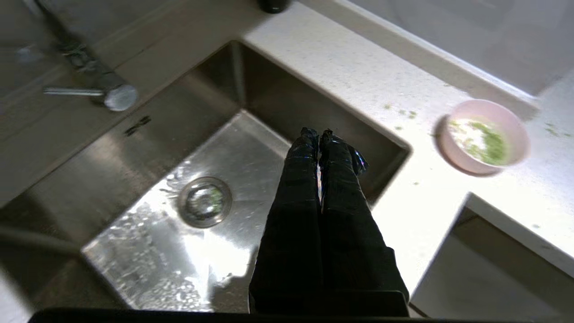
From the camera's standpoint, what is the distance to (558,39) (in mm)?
401

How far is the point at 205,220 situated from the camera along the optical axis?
2.055 ft

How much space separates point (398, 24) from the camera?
523 mm

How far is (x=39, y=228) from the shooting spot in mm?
465

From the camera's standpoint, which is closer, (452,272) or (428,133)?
(428,133)

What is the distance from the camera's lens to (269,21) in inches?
22.92

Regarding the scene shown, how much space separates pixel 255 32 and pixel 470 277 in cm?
68.0

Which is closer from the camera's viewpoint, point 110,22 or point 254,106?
point 110,22

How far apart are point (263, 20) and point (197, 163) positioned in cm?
34.0

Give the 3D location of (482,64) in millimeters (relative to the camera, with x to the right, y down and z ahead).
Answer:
(322, -170, 483)

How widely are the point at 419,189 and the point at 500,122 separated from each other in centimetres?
17.9

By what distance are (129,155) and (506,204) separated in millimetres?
624

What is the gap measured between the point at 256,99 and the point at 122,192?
1.110 feet

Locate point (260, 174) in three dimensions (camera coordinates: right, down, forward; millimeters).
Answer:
(-65, 19, 670)

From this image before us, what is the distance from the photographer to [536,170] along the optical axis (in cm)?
46.2

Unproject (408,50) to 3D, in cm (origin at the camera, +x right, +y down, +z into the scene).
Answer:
(21.8, -21.2, 53.2)

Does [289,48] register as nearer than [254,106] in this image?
Yes

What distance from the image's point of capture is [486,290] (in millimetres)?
619

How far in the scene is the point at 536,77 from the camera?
1.475ft

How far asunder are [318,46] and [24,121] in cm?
50.7

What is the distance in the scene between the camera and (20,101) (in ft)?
1.42
